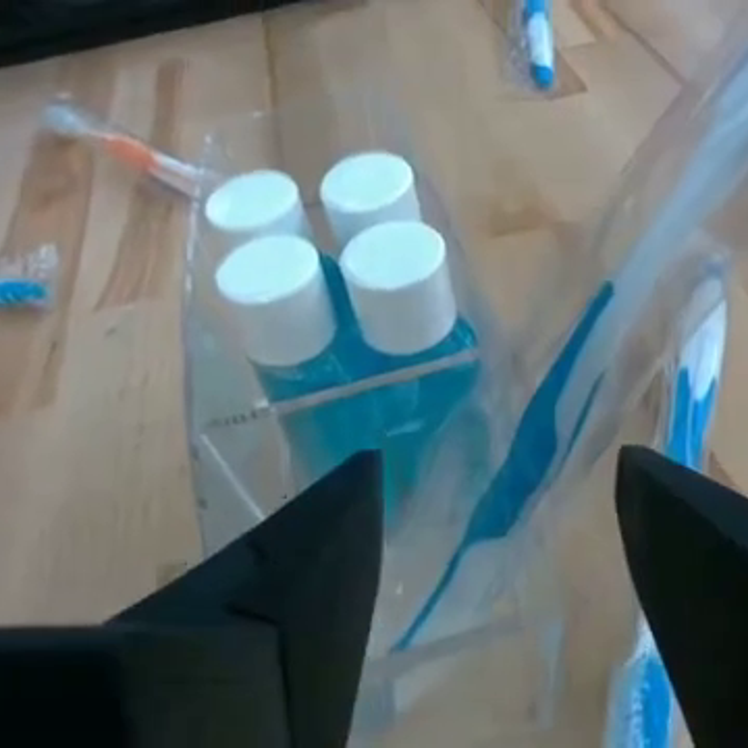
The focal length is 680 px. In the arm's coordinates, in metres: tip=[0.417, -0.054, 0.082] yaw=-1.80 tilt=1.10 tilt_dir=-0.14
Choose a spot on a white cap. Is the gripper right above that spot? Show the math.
White cap: at (271, 273)
Where the gripper would land: (544, 671)
Gap right in the picture ≈ -0.047 m
Gap up in the picture ≈ 0.050 m
Picture right, in the arm's axes = (cos(yaw), sin(yaw)) = (cos(-1.80), sin(-1.80)) = (-0.227, -0.974)
Picture up, in the arm's axes = (-sin(yaw), cos(yaw)) = (0.974, -0.227)
Move = gap right * picture right + gap up * picture up = -0.047 * (-0.227, -0.974) + 0.050 * (0.974, -0.227) = (0.059, 0.034) m
New position = tip + move = (0.417, -0.054) + (0.059, 0.034) = (0.476, -0.020) m
Length of the move = sqrt(0.059^2 + 0.034^2) = 0.068 m
Lined up (within 0.02 m)? 0.068 >= 0.02, so no
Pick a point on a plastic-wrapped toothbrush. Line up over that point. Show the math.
Plastic-wrapped toothbrush: at (67, 117)
Where the gripper would land: (544, 671)
Gap right in the picture ≈ -0.249 m
Gap up in the picture ≈ 0.311 m
Picture right, in the arm's axes = (cos(yaw), sin(yaw)) = (cos(-1.80), sin(-1.80)) = (-0.227, -0.974)
Picture up, in the arm's axes = (-sin(yaw), cos(yaw)) = (0.974, -0.227)
Move = gap right * picture right + gap up * picture up = -0.249 * (-0.227, -0.974) + 0.311 * (0.974, -0.227) = (0.359, 0.172) m
New position = tip + move = (0.417, -0.054) + (0.359, 0.172) = (0.776, 0.118) m
Length of the move = sqrt(0.359^2 + 0.172^2) = 0.398 m
Lined up before the move (within 0.02 m)? 0.398 >= 0.02, so no
